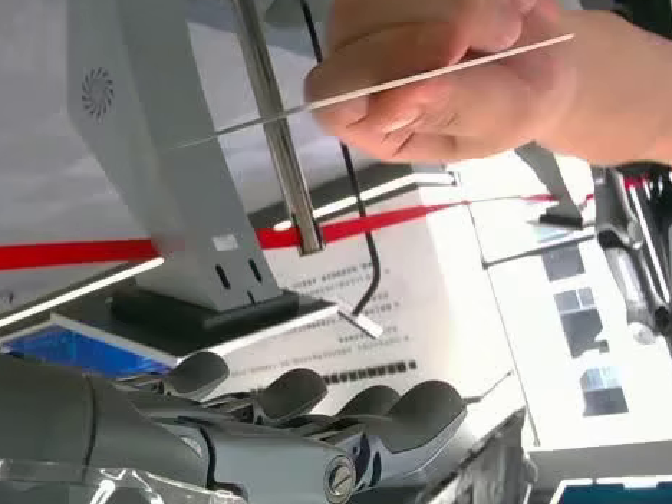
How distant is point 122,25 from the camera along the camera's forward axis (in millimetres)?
1161

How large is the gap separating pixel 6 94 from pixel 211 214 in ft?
5.26

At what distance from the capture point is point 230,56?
2.60 m

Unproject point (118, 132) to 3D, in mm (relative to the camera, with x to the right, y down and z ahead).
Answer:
(-430, -235, 1186)

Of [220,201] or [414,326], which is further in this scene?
[414,326]

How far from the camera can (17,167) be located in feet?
10.18

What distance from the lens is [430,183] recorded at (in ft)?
19.18

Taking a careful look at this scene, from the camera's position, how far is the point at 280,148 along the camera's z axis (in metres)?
1.56

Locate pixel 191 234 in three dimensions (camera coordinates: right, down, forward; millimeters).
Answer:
(-270, -32, 1131)

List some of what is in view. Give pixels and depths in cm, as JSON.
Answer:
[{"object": "white board", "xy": [414, 322], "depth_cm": 574.8}]

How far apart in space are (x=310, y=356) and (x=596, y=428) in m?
2.64

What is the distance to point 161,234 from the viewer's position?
1149 mm

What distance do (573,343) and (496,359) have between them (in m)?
0.69

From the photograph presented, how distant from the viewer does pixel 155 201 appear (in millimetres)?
1150

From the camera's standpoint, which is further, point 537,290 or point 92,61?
point 537,290

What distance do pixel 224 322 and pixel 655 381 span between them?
5248 millimetres

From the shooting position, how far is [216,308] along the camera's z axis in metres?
1.12

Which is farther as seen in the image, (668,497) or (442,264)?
(442,264)
